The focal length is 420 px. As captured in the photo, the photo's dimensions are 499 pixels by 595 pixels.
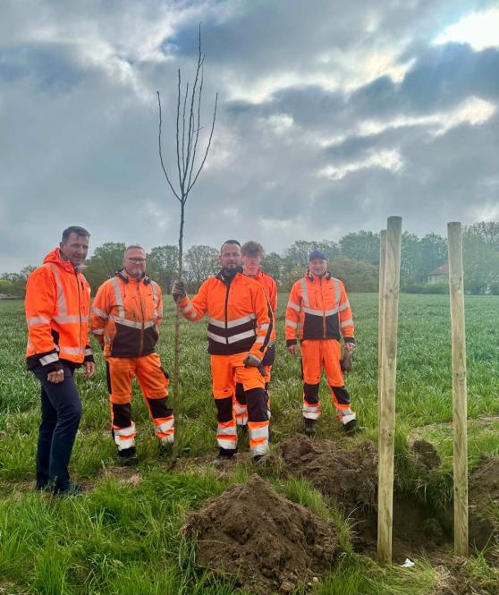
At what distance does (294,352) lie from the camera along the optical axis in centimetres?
623

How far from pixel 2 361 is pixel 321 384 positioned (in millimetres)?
8598

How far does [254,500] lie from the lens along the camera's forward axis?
3.01m

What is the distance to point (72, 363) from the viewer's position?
405 centimetres

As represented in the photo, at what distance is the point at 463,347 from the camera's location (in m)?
3.08

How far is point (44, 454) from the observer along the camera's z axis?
4.08 meters

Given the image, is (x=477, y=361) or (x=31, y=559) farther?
(x=477, y=361)

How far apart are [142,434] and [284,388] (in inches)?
112

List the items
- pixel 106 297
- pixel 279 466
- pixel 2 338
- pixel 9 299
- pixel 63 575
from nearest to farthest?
pixel 63 575 → pixel 279 466 → pixel 106 297 → pixel 2 338 → pixel 9 299

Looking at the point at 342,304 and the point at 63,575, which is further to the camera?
the point at 342,304

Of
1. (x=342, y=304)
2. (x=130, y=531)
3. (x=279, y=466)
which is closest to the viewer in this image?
(x=130, y=531)

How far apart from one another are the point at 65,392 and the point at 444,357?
9.78m

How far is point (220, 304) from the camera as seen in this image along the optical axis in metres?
5.01

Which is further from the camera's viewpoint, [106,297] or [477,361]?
[477,361]

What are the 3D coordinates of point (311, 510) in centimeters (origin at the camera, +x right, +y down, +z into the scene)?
(49, 169, 333)

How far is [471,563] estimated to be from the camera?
2.90 meters

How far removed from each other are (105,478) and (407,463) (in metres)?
3.08

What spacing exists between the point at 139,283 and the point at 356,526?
344 cm

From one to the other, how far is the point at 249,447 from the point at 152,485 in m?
1.72

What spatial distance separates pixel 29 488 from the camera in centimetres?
426

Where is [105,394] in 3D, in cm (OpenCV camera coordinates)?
(-261, 176, 762)

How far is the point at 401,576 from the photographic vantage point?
2820 millimetres

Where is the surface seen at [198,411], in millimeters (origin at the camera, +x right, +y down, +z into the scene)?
(-808, 1815, 6695)
